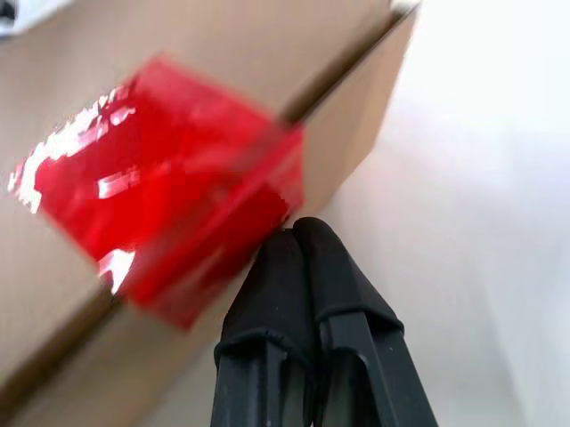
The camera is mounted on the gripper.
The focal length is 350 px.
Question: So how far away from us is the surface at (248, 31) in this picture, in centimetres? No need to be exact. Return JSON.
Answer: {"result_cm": 8}

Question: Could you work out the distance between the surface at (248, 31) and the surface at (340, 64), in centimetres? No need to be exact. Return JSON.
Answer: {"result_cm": 2}

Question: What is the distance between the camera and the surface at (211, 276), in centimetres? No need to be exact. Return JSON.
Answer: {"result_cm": 7}

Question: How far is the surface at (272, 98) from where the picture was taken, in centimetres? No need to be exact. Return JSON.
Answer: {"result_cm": 7}

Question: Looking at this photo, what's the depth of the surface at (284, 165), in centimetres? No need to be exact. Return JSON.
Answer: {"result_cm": 7}

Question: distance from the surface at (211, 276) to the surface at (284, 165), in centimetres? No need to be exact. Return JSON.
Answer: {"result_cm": 3}

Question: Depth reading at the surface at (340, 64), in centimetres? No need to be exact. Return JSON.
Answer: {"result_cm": 8}

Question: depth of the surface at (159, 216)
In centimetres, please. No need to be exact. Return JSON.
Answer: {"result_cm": 6}

